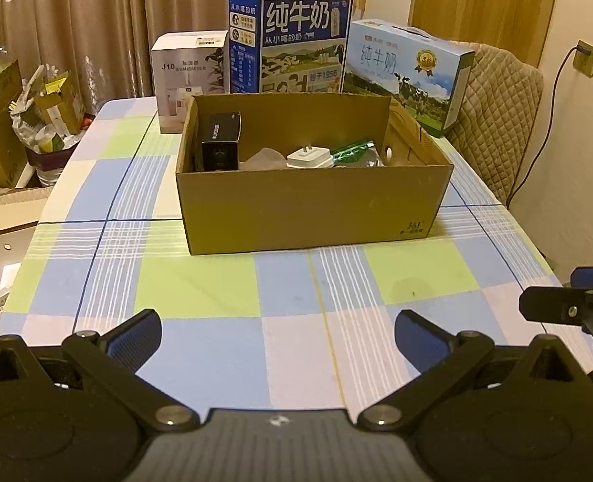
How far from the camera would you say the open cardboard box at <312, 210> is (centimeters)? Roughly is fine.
Around 42 cm.

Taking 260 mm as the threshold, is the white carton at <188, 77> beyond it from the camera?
Yep.

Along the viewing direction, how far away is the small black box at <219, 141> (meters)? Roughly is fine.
Roughly 0.41 m.

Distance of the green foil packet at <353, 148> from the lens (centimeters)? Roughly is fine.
That's 60 cm.

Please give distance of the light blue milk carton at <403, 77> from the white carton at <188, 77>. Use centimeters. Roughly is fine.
That's roughly 46 cm.

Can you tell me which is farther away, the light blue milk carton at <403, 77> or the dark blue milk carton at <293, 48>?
The light blue milk carton, I'd say.

